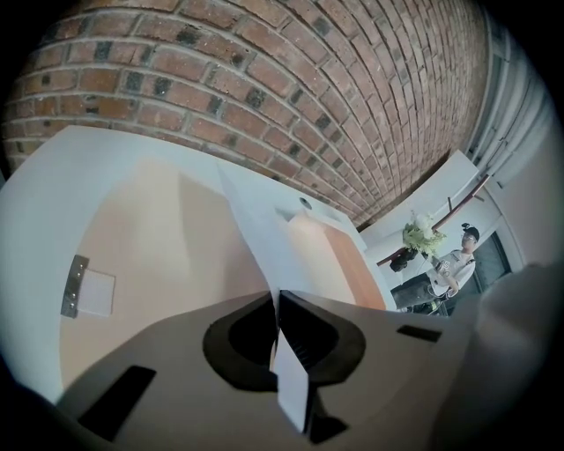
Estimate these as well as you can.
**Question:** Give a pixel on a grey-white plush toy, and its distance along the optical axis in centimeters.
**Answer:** Not found.

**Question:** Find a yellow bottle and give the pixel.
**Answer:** Yellow bottle not found.

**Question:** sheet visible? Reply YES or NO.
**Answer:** YES.

